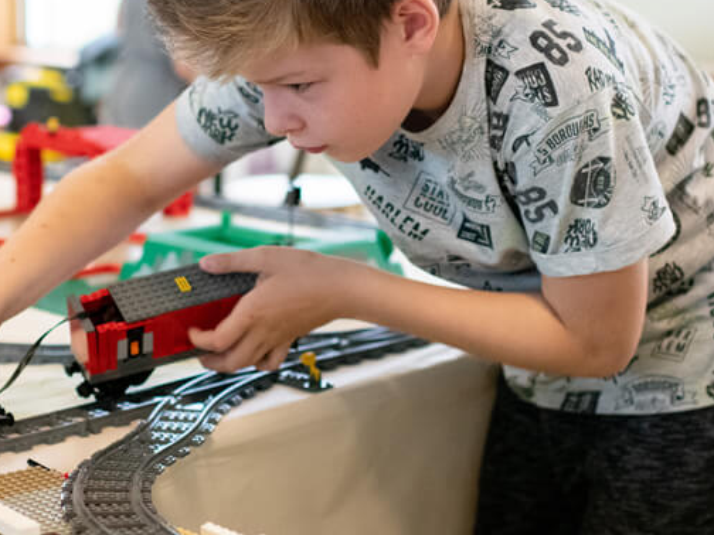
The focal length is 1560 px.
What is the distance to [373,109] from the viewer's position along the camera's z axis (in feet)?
3.63

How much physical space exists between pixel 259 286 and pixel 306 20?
0.32 m

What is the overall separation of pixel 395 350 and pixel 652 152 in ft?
1.31

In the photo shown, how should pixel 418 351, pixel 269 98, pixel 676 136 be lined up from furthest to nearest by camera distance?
pixel 418 351 → pixel 676 136 → pixel 269 98

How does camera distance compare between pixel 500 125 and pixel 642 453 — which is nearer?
pixel 500 125

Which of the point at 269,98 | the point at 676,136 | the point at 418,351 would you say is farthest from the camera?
the point at 418,351

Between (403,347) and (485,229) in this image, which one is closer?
(485,229)

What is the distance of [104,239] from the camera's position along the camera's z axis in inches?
55.8

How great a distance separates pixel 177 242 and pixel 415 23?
755 millimetres

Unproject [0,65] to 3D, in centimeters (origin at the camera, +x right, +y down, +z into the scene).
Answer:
(-132, -75, 572)

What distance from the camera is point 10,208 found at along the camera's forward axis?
7.25 ft

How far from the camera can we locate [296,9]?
1.05 meters

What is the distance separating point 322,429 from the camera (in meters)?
1.43

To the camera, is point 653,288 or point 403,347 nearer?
point 653,288

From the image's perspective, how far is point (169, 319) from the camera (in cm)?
133

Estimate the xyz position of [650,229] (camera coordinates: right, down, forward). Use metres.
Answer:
(0.22, -0.03, 1.16)

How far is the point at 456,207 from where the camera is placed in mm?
1264

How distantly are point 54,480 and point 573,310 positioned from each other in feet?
1.34

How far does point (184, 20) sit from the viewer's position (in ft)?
3.54

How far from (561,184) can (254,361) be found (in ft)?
1.10

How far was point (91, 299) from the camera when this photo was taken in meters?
1.32

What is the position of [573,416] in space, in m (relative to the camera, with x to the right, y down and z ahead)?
(0.20, 0.14, 1.47)

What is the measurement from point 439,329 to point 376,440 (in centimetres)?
28
